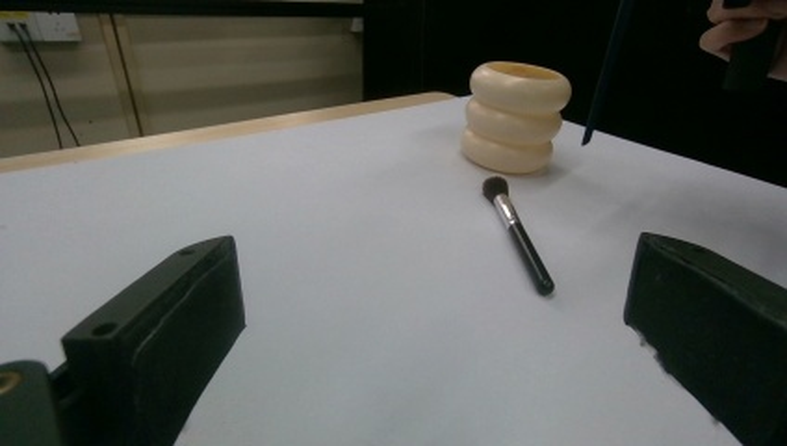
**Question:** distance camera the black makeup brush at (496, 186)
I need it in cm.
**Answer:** 37.1 cm or so.

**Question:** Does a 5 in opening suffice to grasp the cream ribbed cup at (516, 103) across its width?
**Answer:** yep

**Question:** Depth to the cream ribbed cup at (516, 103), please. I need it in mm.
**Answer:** Depth: 389 mm.

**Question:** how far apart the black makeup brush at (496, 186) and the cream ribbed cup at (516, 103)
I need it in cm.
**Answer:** Around 8.8 cm.

